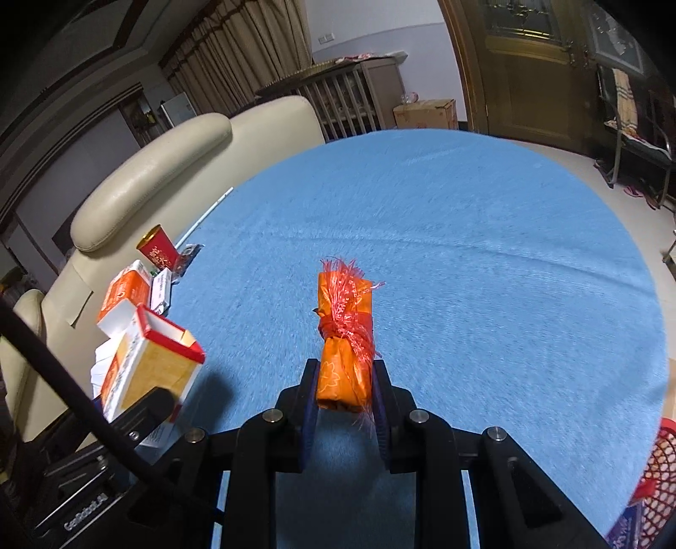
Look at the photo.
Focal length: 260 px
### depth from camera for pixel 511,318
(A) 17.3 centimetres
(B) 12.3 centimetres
(A)

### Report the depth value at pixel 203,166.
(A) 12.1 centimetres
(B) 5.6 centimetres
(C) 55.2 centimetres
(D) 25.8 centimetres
(C)

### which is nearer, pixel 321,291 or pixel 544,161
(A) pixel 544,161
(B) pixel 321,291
(B)

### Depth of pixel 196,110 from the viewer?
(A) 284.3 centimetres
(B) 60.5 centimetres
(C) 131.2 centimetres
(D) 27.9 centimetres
(A)

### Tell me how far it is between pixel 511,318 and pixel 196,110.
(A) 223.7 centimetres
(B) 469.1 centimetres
(B)

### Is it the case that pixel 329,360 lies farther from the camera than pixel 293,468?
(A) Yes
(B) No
(A)

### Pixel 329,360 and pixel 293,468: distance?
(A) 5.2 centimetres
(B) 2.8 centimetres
(A)

